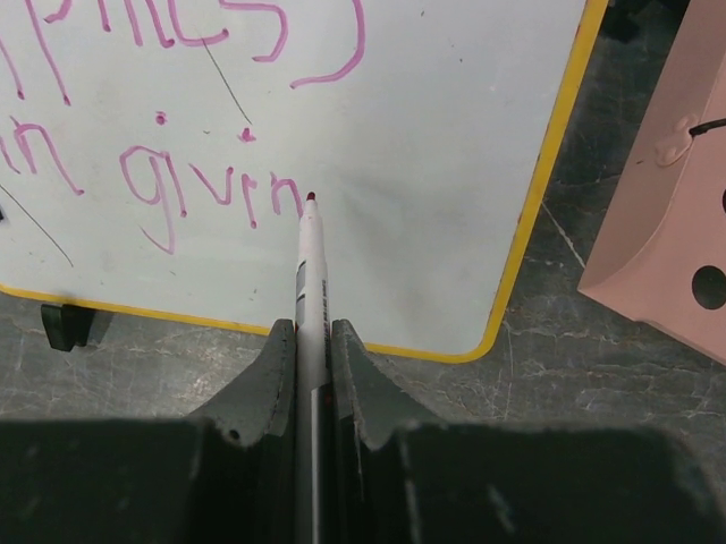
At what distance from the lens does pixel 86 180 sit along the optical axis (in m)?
0.224

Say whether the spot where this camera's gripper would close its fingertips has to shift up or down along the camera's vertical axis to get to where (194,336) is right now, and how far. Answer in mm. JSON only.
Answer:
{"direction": "down", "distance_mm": 22}

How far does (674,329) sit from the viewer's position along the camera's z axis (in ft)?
0.726

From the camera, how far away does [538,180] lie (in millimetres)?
197

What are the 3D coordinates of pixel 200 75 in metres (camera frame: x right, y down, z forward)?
(-0.064, -0.078, 0.188)

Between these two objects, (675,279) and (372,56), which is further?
(675,279)

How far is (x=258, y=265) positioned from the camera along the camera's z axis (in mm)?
242

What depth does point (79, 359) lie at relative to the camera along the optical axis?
11.47 inches

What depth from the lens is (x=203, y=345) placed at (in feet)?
0.957

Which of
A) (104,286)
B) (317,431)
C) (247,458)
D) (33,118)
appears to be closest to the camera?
(247,458)

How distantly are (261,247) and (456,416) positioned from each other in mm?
145

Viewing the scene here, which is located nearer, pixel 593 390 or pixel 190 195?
pixel 190 195

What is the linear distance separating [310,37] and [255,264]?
0.363 feet

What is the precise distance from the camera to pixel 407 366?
286 mm

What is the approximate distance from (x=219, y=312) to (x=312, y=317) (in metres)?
0.148

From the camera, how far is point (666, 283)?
0.727 ft

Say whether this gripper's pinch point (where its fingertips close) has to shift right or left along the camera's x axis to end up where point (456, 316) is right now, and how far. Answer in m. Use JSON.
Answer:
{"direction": "right", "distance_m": 0.059}

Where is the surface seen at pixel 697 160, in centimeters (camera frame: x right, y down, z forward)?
(14.9, -5.0, 23.1)

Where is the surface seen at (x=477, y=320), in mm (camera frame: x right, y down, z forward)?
(55, 24, 244)

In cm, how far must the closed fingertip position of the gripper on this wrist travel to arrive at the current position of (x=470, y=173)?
9.4

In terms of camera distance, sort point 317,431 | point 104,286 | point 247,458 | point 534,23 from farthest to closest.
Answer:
1. point 104,286
2. point 534,23
3. point 317,431
4. point 247,458

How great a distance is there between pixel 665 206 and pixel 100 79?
0.224 m

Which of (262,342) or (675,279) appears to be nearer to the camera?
(675,279)

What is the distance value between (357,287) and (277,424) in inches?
6.57

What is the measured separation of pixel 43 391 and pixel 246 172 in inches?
8.04

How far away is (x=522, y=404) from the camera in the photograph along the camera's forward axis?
28.1cm

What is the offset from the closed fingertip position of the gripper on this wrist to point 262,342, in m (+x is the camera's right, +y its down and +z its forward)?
(-0.047, 0.025, 0.142)
